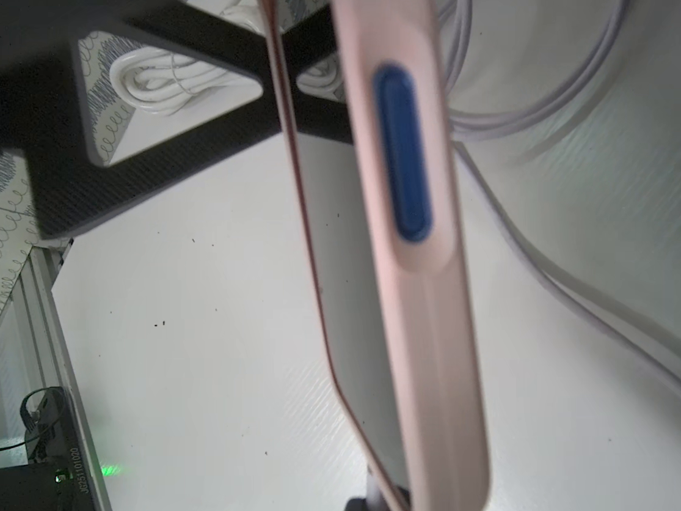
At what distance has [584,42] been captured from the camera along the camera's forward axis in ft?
0.578

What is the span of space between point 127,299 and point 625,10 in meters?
0.396

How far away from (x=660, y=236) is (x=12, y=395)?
618mm

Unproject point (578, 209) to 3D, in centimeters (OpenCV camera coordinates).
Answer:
(9.8, -1.7, 16.2)

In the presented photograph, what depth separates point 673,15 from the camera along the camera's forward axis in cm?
15.7

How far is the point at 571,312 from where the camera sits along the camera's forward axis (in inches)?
6.12

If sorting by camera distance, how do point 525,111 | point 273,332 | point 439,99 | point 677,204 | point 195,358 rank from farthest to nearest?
point 195,358 → point 273,332 → point 525,111 → point 677,204 → point 439,99

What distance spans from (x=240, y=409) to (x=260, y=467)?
1.45 inches

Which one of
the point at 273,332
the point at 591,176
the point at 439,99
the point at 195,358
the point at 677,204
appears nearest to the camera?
the point at 439,99

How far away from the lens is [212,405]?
0.922 ft

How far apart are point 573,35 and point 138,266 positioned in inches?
14.13

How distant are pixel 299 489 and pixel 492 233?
0.163 m

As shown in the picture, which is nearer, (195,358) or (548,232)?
(548,232)

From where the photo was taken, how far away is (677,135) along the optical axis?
0.147m

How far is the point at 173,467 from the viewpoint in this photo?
0.294 metres

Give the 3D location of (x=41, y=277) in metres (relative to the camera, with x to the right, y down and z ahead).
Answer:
(-0.354, 0.028, 0.523)

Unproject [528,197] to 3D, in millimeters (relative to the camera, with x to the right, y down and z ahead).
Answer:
(83, -24, 177)

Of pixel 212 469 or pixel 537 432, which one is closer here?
pixel 537 432

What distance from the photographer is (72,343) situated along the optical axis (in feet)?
1.423

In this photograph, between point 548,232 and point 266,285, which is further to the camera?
point 266,285

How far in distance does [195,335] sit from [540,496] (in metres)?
0.245

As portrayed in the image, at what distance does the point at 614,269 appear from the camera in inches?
5.88

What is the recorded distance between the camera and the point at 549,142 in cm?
17.6
